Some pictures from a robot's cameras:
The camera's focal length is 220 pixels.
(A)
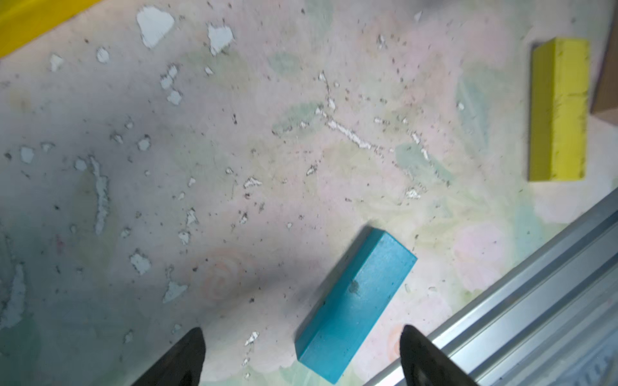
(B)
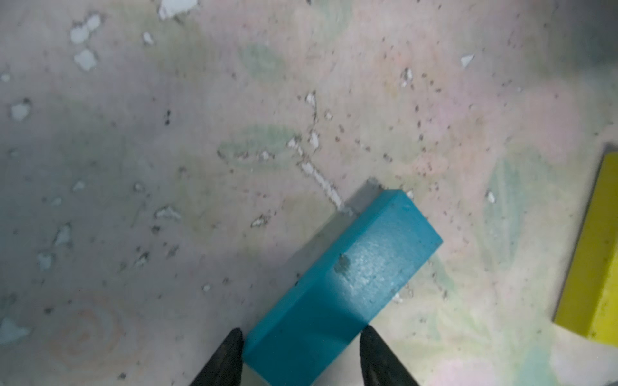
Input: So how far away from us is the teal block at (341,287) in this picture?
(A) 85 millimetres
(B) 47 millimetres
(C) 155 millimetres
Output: A
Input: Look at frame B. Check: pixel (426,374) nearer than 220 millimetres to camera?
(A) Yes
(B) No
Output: A
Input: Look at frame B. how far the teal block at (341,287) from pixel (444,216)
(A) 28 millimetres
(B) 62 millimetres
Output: B
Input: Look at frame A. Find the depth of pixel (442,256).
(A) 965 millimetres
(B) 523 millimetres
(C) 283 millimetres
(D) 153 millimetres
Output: D
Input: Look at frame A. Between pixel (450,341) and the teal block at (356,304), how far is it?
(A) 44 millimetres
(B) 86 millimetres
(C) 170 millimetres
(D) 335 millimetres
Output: B
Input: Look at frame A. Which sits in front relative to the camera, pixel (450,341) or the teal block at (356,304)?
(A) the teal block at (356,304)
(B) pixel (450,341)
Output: A
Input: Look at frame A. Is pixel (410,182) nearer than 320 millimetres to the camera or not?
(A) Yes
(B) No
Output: A
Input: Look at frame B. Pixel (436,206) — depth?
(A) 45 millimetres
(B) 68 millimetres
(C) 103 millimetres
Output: C
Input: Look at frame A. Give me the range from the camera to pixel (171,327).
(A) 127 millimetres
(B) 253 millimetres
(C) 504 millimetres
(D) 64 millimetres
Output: A
